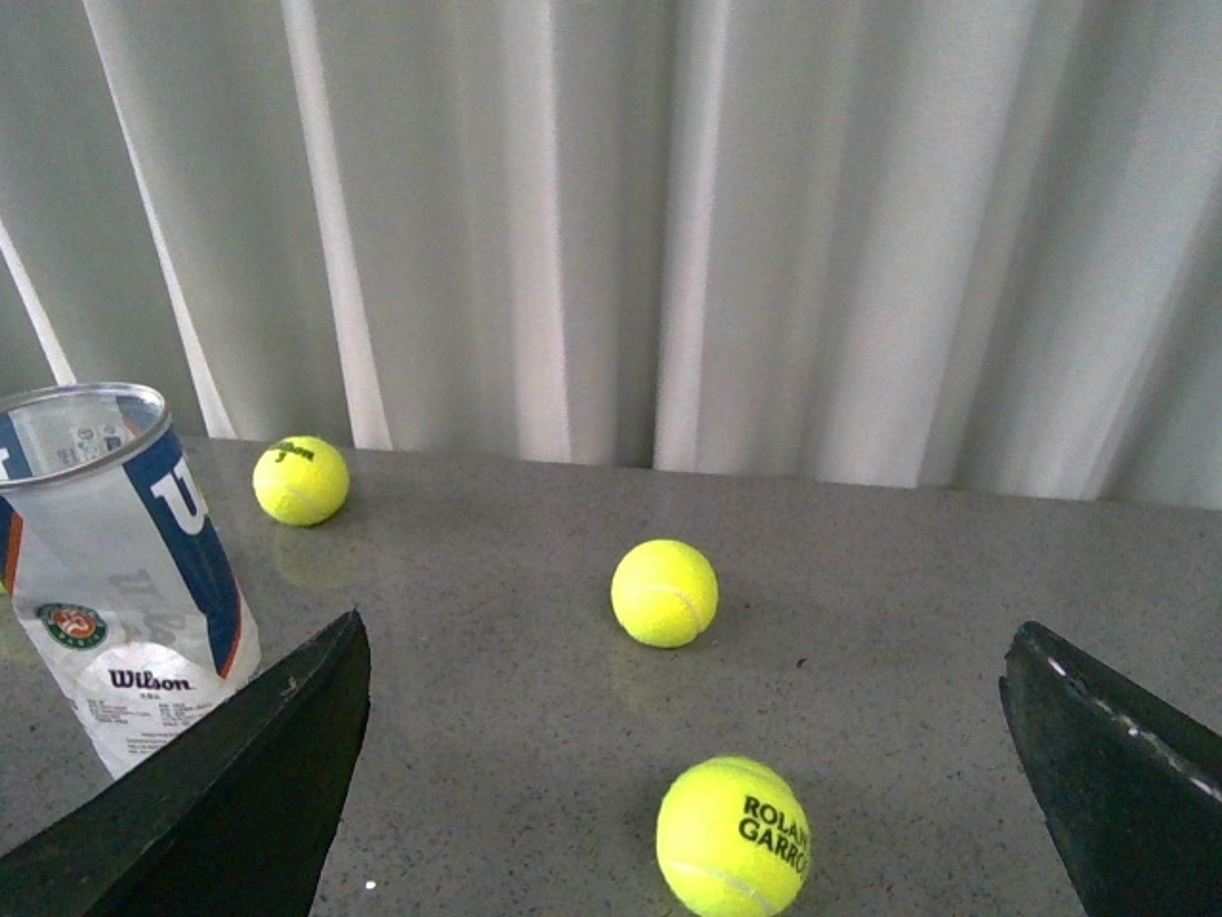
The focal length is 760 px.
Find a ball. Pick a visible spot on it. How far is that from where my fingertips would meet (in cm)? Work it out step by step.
Where the fingertips would meet: pixel (671, 638), depth ≈ 10.0 cm
Ball: pixel (732, 820), depth ≈ 31.8 cm
Forward = object depth − fingertip depth = 31.8 − 10.0 = 21.8 cm
Right of the fingertips ≈ 4.3 cm
Down from the fingertips ≈ 12.6 cm
Straight-line distance = √(forward² + right² + down²) = √(21.8² + 4.3² + 12.6²) = 25.5 cm
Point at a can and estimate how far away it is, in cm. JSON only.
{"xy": [128, 602], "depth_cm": 30.1}
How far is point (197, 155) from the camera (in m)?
0.59
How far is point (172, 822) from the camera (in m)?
0.06
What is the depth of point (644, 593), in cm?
46.7
